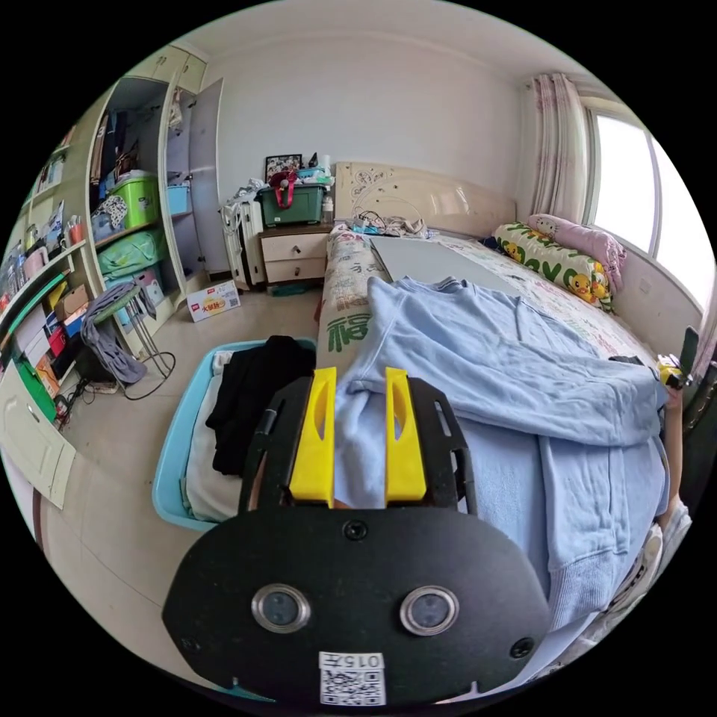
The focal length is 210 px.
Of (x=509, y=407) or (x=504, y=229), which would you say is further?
(x=504, y=229)

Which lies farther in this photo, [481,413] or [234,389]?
[234,389]

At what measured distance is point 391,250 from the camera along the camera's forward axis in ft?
3.658

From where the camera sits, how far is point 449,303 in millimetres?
549

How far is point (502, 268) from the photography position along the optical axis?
3.865 feet

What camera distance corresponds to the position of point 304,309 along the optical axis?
182.7 cm

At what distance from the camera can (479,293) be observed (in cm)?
63.2

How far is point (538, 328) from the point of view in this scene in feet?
1.553

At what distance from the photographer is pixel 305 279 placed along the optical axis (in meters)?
2.008

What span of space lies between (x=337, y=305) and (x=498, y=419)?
479 mm

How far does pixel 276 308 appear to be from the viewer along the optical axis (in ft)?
6.097

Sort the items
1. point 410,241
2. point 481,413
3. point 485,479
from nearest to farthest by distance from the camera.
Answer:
point 485,479 → point 481,413 → point 410,241

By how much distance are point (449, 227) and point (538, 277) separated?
156.9 centimetres

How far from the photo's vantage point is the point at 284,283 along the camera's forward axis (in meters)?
2.006

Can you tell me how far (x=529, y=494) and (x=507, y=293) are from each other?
2.688 ft

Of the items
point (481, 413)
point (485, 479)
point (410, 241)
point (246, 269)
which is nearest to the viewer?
point (485, 479)

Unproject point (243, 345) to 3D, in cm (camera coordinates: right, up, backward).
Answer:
(-49.4, 8.2, -80.4)

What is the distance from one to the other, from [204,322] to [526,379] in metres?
2.311

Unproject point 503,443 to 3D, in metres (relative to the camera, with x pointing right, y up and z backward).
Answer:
(0.193, -0.106, -0.233)

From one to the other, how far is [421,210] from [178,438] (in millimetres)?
3028

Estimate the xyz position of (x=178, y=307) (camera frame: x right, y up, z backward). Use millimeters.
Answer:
(-2113, 666, -1827)

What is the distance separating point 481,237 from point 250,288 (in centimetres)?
306.9

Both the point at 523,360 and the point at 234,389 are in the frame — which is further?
the point at 234,389
